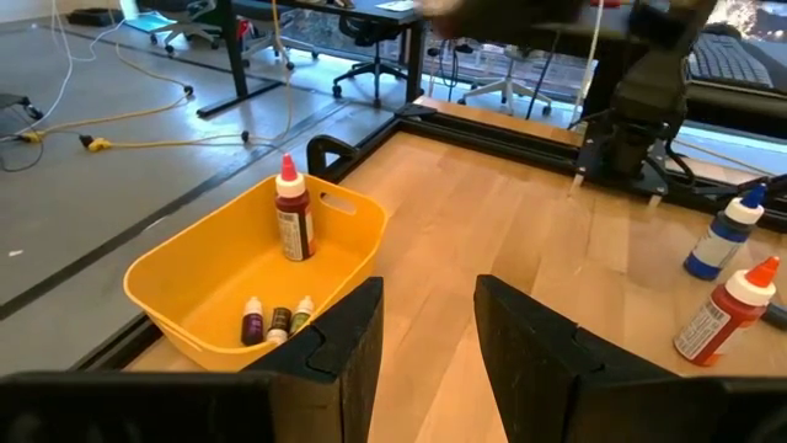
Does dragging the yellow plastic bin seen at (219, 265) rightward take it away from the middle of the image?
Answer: no
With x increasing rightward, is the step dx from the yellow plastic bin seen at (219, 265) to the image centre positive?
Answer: yes
